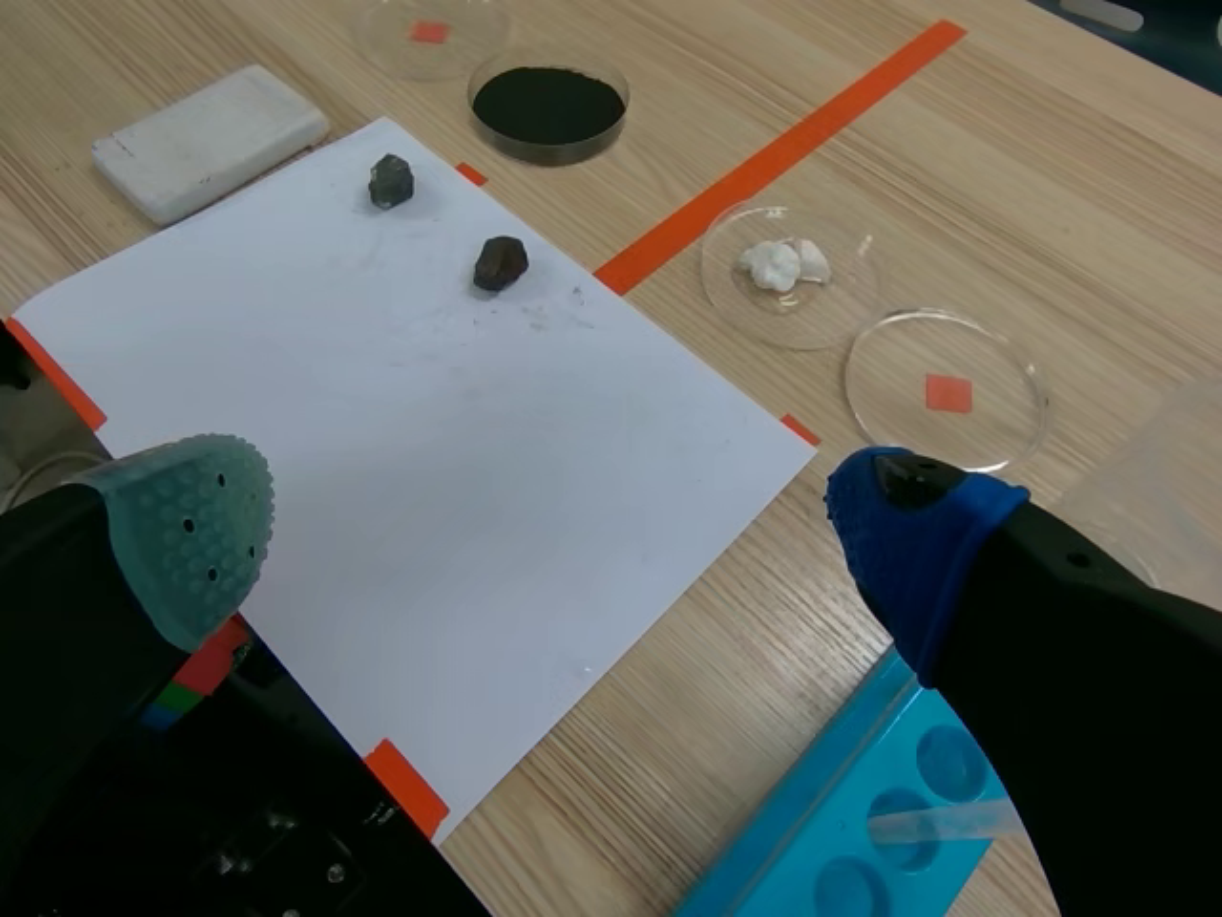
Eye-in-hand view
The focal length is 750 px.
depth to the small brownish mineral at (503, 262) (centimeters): 34.3
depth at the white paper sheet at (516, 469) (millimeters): 310
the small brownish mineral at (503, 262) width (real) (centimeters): 2.4
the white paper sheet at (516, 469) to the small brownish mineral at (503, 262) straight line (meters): 0.100
